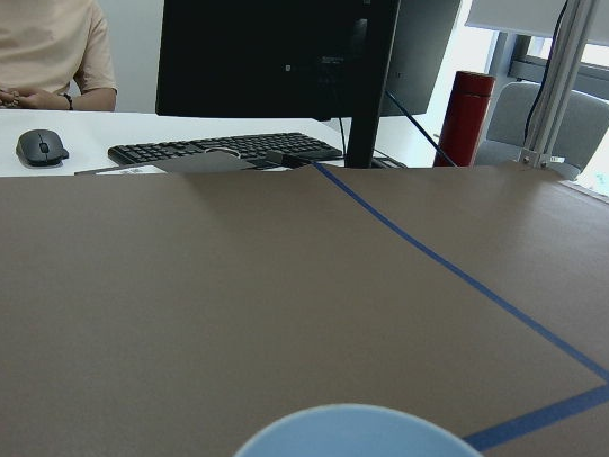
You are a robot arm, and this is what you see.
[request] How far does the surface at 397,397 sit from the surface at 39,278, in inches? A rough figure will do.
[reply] My estimate is 9 inches.
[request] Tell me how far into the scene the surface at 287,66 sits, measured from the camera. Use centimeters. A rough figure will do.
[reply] The camera is 71 centimeters from the surface at 287,66.
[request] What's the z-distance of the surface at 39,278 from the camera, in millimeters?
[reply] 339 millimeters from the camera.
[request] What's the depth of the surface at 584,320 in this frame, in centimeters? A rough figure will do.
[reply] Around 40 centimeters.
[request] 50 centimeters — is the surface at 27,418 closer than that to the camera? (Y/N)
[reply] Y
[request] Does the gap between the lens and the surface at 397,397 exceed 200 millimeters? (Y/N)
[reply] Y
